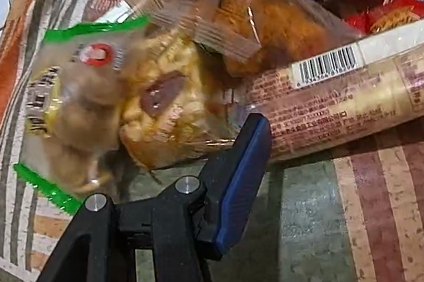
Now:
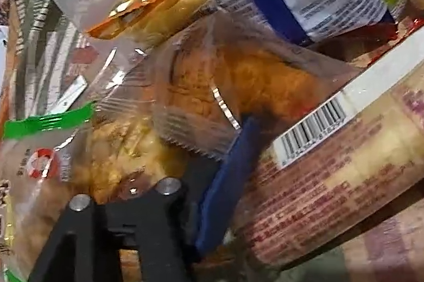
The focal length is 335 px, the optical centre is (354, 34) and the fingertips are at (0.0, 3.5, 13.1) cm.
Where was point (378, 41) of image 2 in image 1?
[367, 7]
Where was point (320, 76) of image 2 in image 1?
[332, 30]
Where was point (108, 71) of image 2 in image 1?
out of view
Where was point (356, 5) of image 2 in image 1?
out of view
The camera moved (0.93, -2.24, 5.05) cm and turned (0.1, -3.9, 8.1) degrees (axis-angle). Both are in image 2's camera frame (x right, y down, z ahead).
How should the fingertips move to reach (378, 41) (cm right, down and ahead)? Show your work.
In image 1: (367, 7)
Lens distortion: small
Corrected for the turn = (367, 7) rotated by (-0.1, 3.9, -8.1) degrees = (386, 4)
Disparity in y = 4 - 41 = -37 px
Pixels from centre = 4 - 34 = -30 px
Depth = (focal length × move down - pixels from centre × move ahead) / disparity = (335 × (-2.24) - (-30) × 5.05) / (-37) = (-750.4 - (-151.5)) / (-37) = -598.9 / (-37) = 16.2 cm
Right of the camera = (x - centre x) × depth / focal length = (378 - 354) × 16.2 / 335 = 1.2 cm
Down from the camera = (y - centre y) × depth / focal length = (41 - 34) × 16.2 / 335 = 0.3 cm
From the fingertips = (right, down, depth) - fingertips = (1.2, 0.3, 16.2) - (0.0, 3.5, 13.1) = (1.2, -3.2, 3.1) cm
If I closed now, would that point be between the fingertips? no
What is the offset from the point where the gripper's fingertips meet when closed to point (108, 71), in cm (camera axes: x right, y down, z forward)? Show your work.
In image 1: out of view, so can't triangulate
Depth ≈ 13.1 cm
Right of the camera ≈ -12.1 cm
Down from the camera ≈ 1.8 cm
From the fingertips = (right, down, depth) - fingertips = (-12.1, 1.8, 13.1) - (0.0, 3.5, 13.1) = (-12.1, -1.7, 0.0) cm
If I closed now, would that point be between the fingertips? no
